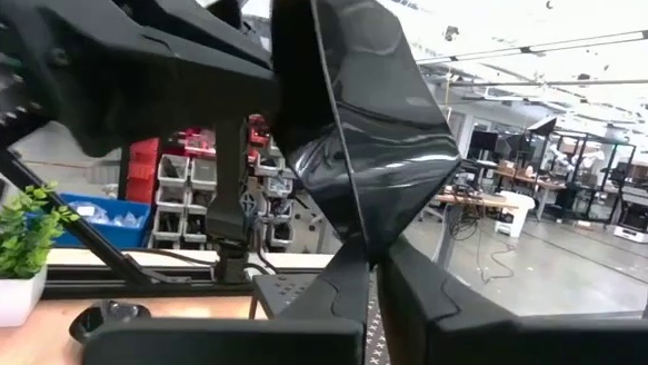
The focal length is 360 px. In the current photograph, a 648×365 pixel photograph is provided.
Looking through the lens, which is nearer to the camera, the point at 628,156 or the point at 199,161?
the point at 199,161

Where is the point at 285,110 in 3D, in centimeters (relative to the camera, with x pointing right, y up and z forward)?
(-1.4, 2.5, 12.8)

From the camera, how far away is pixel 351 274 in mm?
75

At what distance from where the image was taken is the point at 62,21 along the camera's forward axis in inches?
4.07

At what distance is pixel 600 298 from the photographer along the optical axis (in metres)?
2.87

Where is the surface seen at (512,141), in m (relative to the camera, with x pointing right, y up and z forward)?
(2.512, 0.539, 4.711)

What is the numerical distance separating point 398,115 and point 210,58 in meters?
0.06

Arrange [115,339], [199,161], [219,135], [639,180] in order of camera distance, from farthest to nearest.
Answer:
[639,180] > [199,161] > [219,135] > [115,339]

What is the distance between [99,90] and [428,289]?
117 mm

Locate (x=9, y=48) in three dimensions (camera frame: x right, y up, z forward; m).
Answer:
(-0.094, 0.040, 0.110)

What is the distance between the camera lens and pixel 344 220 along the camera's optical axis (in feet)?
0.37

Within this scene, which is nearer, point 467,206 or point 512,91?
point 467,206

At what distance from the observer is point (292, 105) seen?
12.6cm

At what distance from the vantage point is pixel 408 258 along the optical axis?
0.08 meters

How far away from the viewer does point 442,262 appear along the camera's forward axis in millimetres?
2947

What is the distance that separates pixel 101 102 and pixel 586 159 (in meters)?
5.54

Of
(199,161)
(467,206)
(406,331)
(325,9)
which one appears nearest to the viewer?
(406,331)

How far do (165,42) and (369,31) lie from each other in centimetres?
6.5

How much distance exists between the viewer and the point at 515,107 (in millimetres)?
4747

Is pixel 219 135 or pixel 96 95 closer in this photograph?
pixel 96 95

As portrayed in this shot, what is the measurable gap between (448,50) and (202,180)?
399.5cm

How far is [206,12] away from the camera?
118 mm

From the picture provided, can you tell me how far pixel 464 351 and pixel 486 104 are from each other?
5.40 metres
